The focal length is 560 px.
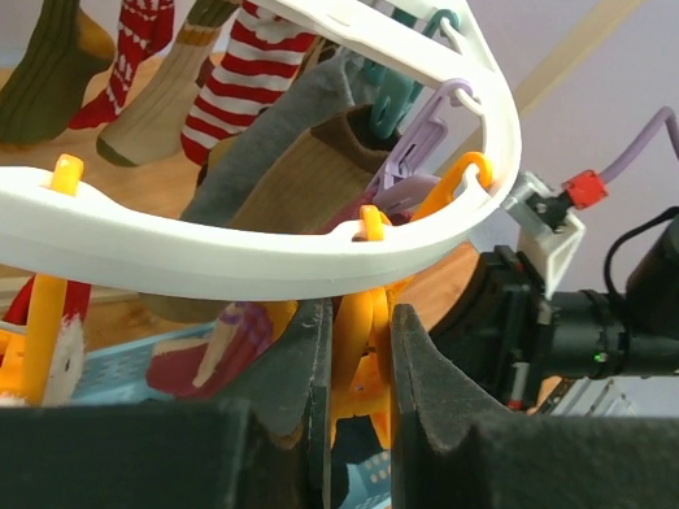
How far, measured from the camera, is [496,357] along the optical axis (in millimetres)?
349

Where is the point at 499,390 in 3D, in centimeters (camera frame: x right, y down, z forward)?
(10.2, 8.6, 35.4)

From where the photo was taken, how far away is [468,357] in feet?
1.171

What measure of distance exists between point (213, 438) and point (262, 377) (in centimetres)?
5.8

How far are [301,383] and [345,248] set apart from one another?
34 millimetres

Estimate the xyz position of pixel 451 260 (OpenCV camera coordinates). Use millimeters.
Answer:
(176, 9, 874)

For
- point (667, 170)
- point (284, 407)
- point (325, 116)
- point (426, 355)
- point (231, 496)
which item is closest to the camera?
point (231, 496)

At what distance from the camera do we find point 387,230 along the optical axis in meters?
0.124

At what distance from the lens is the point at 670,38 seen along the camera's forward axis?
0.679 m

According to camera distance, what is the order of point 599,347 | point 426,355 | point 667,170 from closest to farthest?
1. point 426,355
2. point 599,347
3. point 667,170

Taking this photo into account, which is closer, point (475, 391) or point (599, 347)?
point (475, 391)

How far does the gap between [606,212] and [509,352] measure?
0.564 metres

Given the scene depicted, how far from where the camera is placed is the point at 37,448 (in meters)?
0.034

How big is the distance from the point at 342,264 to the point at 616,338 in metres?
0.285

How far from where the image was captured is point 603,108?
0.764 meters

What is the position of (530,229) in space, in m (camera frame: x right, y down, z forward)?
(0.114, -0.015, 0.328)

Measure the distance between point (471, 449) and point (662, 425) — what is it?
0.012m

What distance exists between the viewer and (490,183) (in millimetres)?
166

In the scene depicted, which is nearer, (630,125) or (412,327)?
(412,327)

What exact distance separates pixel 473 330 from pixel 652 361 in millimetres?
111

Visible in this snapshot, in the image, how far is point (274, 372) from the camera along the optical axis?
0.093m

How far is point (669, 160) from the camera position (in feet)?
2.385

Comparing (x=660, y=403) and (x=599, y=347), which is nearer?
(x=599, y=347)
